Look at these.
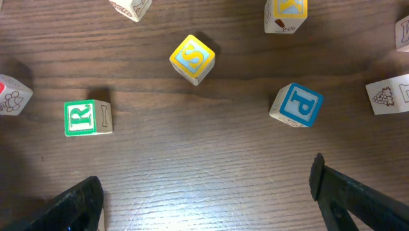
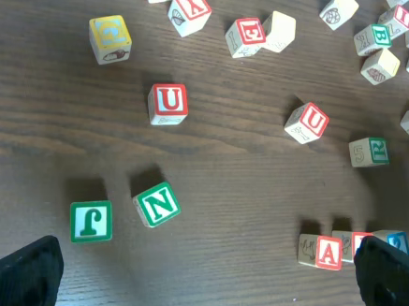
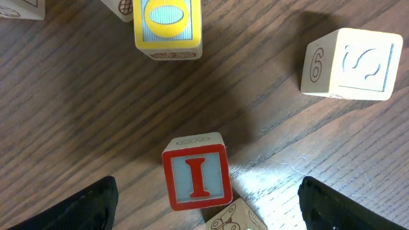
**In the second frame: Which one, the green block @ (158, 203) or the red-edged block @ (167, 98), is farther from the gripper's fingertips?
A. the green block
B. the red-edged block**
B.

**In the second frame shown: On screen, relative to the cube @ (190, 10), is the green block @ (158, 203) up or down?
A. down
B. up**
A.

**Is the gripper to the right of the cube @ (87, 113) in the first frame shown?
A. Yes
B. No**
A.

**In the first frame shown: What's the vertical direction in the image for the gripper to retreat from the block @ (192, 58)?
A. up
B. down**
B.

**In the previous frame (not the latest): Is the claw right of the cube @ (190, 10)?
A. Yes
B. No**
A.

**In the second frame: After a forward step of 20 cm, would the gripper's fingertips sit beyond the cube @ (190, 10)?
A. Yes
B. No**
B.

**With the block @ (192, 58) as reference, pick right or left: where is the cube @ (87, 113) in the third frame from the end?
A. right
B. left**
B.

